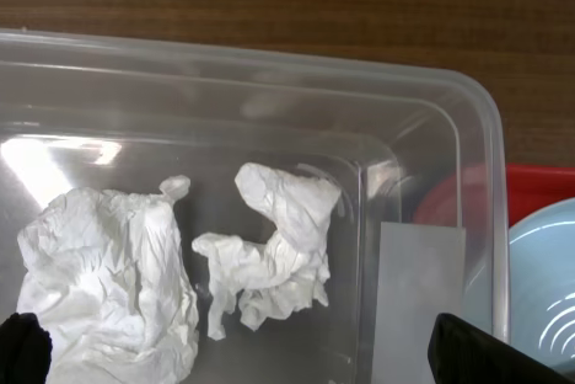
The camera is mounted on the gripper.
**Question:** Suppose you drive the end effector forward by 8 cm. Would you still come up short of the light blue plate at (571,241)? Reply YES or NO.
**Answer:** YES.

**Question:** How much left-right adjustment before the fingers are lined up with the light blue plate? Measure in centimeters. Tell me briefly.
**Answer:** 19.1 cm right.

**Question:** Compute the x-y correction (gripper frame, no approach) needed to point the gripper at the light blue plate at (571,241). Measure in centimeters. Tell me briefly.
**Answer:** Move 19.1 cm right and 5.3 cm down.

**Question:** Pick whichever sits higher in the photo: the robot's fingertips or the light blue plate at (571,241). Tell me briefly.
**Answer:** In the photo, the light blue plate at (571,241) appears higher than the robot's fingertips.

